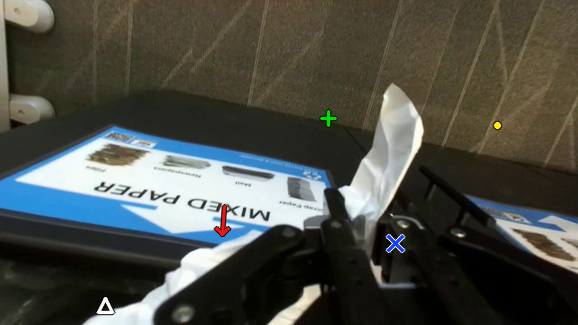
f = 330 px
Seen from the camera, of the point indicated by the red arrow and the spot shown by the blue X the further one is the point indicated by the red arrow.
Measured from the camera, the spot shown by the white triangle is 0.251 m away.
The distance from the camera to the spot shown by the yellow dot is 0.894 m.
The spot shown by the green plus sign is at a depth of 0.870 m.
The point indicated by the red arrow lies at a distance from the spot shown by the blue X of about 0.161 m.
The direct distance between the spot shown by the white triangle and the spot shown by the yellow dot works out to 0.974 m.
